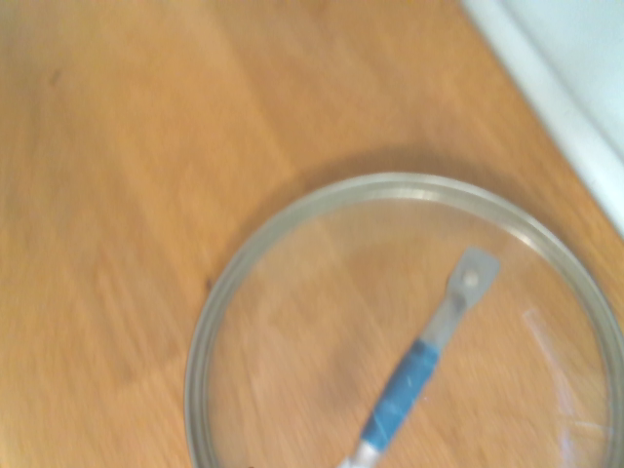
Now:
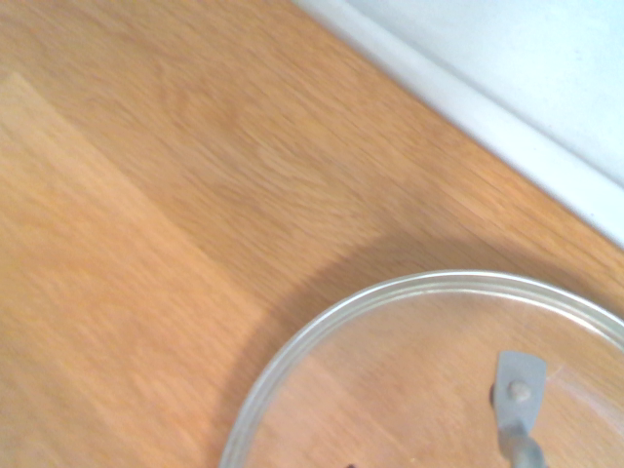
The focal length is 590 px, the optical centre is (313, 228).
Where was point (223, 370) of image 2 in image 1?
[247, 208]
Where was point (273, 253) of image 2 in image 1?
[315, 131]
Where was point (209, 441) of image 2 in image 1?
[220, 256]
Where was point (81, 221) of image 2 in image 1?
[171, 58]
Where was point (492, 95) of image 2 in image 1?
[548, 55]
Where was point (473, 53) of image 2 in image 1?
[545, 13]
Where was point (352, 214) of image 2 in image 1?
[391, 120]
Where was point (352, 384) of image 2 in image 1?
[344, 250]
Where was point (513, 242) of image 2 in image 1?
[516, 182]
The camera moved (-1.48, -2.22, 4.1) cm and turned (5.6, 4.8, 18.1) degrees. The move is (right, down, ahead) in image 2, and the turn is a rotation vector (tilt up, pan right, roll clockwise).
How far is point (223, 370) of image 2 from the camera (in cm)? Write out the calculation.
Same point in image 1: (247, 208)
Lens distortion: small
With the camera's turn undone = (247, 208) rotated by (-5.6, -4.8, -18.1) degrees = (203, 295)
Disparity in y = 295 - 370 = -75 px
Pixels from centre = 295 - 228 = 67 px
Depth = (focal length × move down - pixels from centre × move ahead) / disparity = (590 × (-2.22) - 67 × 4.1) / (-75) = (-1309.8 - 274.7) / (-75) = -1584.5 / (-75) = 21.1 cm
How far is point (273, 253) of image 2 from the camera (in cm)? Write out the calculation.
Same point in image 1: (315, 131)
Lens distortion: small
With the camera's turn undone = (315, 131) rotated by (-5.6, -4.8, -18.1) degrees = (245, 200)
Disparity in y = 200 - 253 = -53 px
Pixels from centre = 200 - 228 = -28 px
Depth = (focal length × move down - pixels from centre × move ahead) / disparity = (590 × (-2.22) - (-28) × 4.1) / (-53) = (-1309.8 - (-114.8)) / (-53) = -1195 / (-53) = 22.5 cm
